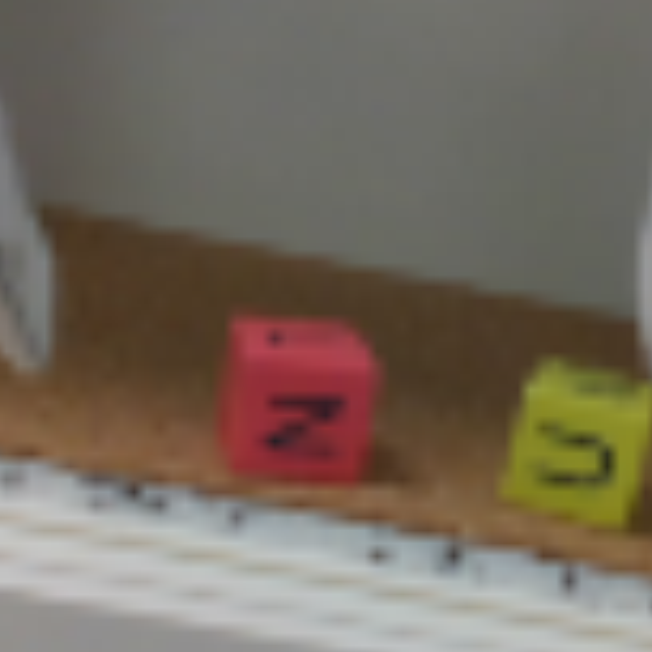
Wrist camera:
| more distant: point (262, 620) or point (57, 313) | Point (57, 313) |
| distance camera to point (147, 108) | 0.62 m |
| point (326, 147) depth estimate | 0.62 m |
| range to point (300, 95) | 0.62 m |
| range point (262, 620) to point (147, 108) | 0.36 m |
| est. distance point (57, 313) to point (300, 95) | 0.19 m |
